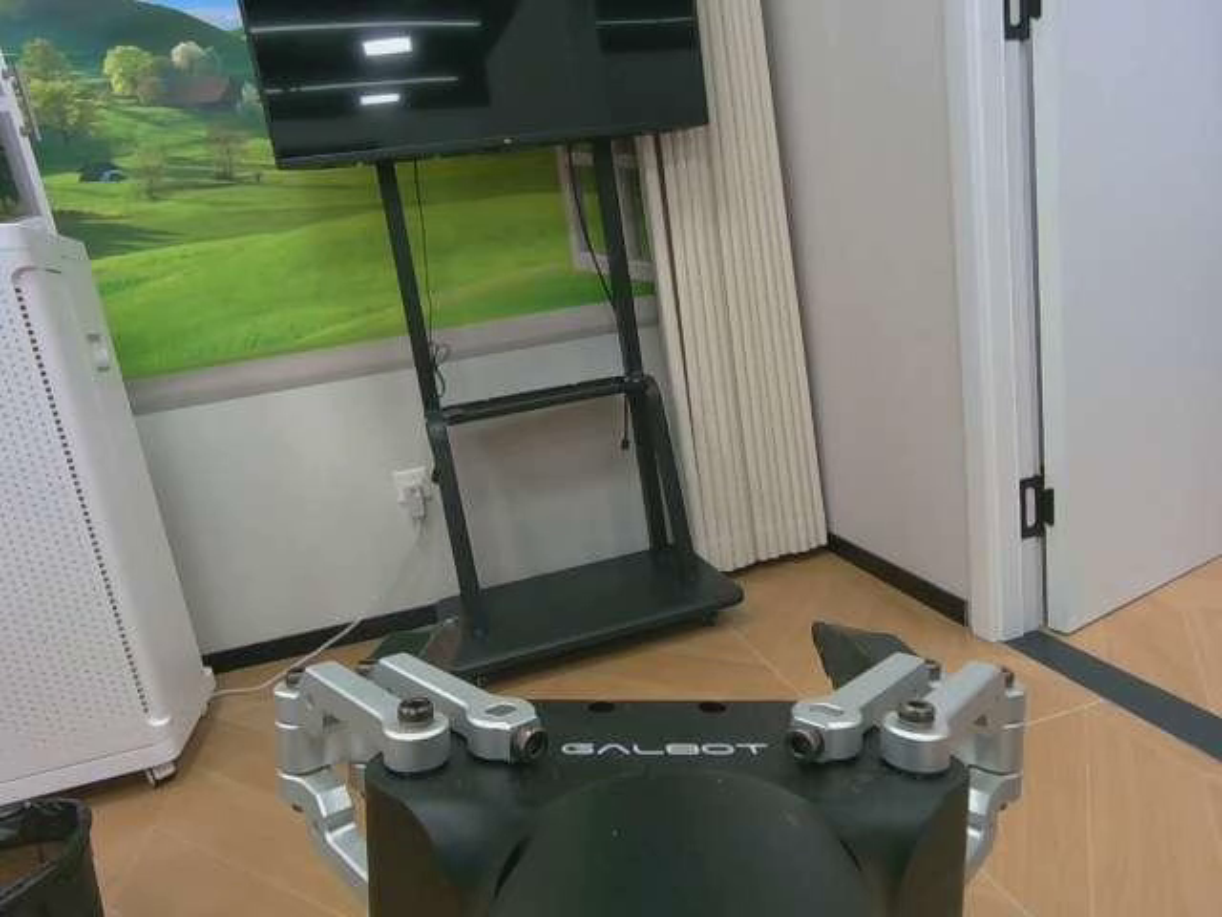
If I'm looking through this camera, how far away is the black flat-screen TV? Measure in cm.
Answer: Close to 151.9 cm.
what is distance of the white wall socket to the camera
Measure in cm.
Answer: Close to 193.8 cm.
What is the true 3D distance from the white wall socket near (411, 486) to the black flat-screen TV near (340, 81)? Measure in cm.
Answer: ~94.1 cm
